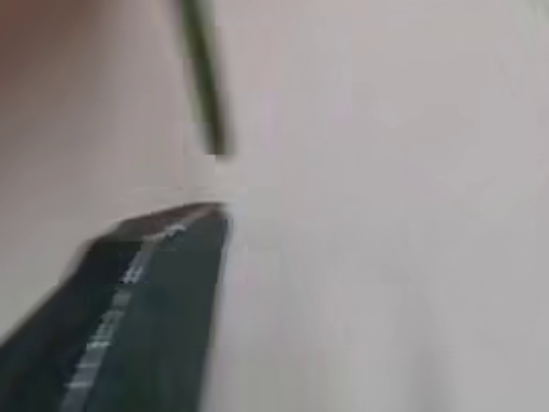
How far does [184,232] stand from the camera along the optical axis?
0.09m

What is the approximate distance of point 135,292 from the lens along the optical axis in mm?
73

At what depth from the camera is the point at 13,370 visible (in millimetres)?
66

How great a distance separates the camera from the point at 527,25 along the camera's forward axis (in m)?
0.28

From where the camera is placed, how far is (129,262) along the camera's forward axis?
0.08 metres

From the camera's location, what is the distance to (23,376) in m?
0.07

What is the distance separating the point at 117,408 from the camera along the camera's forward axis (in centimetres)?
6.7

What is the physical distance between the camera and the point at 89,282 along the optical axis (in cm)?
7.4
